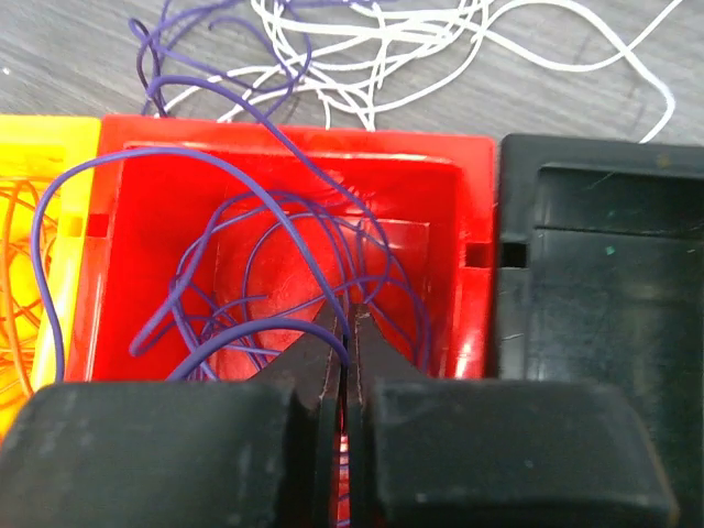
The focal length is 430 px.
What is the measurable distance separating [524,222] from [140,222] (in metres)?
0.118

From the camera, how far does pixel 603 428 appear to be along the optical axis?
0.032 metres

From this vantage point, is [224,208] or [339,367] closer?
[339,367]

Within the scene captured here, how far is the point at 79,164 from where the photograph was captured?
130 millimetres

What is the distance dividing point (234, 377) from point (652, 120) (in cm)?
22.4

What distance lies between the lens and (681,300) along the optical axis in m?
0.183

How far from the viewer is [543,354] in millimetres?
185

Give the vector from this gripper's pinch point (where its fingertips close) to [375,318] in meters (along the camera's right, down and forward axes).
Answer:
(0.012, 0.006, 0.040)

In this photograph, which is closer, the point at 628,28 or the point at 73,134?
the point at 73,134

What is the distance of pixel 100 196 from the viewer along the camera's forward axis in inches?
5.14

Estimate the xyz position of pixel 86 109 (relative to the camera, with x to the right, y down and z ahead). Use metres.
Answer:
(-0.138, -0.079, 0.220)

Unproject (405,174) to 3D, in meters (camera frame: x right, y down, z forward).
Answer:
(0.016, -0.028, 0.135)

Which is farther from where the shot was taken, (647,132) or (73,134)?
(647,132)

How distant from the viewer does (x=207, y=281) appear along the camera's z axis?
189 millimetres

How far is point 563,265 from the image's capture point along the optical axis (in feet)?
0.616

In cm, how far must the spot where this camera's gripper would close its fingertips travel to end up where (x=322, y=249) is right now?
5.0

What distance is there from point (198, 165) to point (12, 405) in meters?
0.156

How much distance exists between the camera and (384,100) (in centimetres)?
20.7

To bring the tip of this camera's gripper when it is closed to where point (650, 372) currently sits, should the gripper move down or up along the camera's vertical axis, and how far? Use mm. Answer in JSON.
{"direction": "down", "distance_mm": 28}

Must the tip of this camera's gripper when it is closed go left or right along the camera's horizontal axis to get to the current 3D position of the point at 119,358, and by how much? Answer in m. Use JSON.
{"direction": "left", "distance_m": 0.071}

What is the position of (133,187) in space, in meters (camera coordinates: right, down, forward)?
(-0.069, -0.024, 0.135)

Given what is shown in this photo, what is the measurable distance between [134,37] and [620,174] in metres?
0.234

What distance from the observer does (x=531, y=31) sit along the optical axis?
205 mm

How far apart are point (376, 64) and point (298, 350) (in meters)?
0.162

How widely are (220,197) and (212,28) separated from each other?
110mm

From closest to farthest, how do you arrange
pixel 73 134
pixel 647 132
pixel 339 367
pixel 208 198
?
pixel 339 367
pixel 73 134
pixel 208 198
pixel 647 132

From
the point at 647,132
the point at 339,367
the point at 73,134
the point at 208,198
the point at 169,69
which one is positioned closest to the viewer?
the point at 339,367
